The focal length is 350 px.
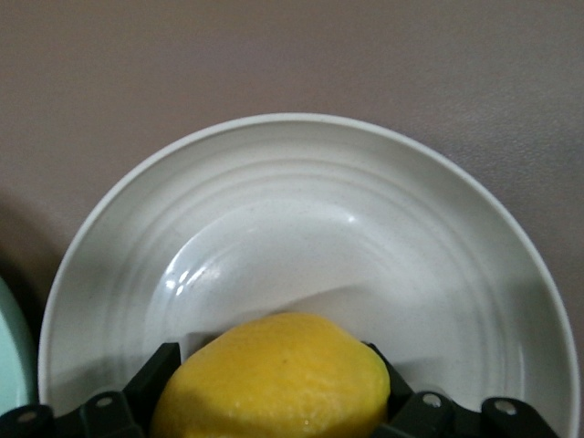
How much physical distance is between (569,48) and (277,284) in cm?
14.8

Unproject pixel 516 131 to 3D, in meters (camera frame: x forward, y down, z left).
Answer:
(0.140, -0.035, -0.088)

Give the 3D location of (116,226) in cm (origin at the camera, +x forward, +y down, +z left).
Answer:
(14.1, 0.3, 7.1)

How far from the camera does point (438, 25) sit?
143 mm

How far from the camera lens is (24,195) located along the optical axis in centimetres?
16.7

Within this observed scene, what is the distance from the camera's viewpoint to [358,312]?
0.14 meters

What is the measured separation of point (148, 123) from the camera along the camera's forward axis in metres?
0.16

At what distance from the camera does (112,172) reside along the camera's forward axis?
161 mm

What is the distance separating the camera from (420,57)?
0.14m

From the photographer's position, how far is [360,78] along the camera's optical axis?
14.7cm

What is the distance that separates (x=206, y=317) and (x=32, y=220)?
9.8 cm

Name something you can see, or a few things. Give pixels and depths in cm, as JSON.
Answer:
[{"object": "lemon", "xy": [279, 379], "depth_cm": 10.4}]

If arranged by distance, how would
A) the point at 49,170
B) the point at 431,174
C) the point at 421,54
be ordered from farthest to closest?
the point at 49,170 > the point at 421,54 > the point at 431,174

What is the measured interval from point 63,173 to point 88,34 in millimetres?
66

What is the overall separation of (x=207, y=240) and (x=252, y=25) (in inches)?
3.74

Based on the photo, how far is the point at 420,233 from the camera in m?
0.13

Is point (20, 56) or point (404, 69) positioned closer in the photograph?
point (404, 69)

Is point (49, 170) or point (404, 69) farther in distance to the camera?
point (49, 170)
